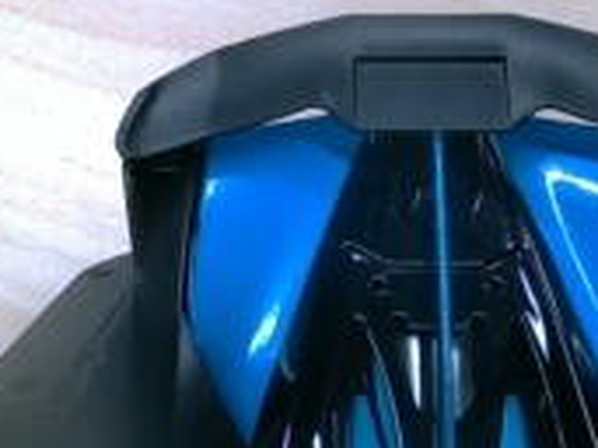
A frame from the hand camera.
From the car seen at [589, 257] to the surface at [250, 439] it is 3.8 cm.
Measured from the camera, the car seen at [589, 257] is 7.3 cm away.
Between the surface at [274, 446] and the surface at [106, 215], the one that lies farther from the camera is the surface at [106, 215].
